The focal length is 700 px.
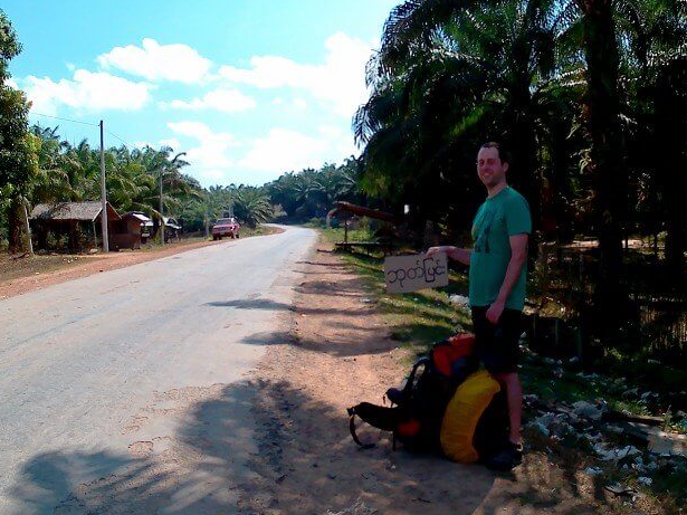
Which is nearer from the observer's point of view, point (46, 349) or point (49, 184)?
point (46, 349)

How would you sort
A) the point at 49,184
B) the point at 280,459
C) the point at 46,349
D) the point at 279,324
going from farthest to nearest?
the point at 49,184 > the point at 279,324 > the point at 46,349 > the point at 280,459

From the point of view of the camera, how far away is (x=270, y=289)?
54.2 ft

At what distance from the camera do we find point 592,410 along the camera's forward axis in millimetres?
6492

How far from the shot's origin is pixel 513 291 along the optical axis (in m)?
4.62

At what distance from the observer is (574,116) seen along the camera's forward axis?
21647 millimetres

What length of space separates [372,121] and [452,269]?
6.99 metres

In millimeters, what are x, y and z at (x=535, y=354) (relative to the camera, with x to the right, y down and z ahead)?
(2791, 1409, 10381)

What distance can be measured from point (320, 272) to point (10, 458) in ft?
60.7

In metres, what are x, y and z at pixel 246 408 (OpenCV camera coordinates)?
(-0.86, 1.33, 6.23)

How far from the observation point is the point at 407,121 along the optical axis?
24423 millimetres

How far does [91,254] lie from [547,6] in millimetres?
26942

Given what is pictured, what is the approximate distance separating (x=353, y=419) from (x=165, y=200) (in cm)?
5753

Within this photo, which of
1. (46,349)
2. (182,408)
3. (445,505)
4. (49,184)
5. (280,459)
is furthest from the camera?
(49,184)

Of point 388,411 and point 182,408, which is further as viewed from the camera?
point 182,408

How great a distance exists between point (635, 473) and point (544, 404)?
1.76m

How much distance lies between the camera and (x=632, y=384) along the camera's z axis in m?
8.83

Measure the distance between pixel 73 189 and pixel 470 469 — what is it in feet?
148

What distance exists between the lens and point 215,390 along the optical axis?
6781mm

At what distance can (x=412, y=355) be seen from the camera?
28.9ft

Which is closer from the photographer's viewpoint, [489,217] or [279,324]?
[489,217]

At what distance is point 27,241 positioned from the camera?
34872 millimetres

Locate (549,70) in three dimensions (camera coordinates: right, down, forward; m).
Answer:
(5.23, -4.76, 17.99)
